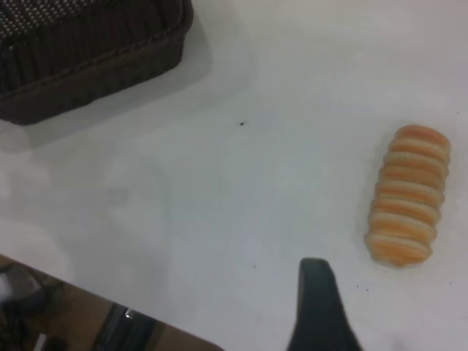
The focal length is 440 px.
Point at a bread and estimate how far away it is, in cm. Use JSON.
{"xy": [407, 194], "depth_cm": 43.5}
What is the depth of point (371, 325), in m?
0.438
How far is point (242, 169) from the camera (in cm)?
52.2
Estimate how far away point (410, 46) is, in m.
0.539
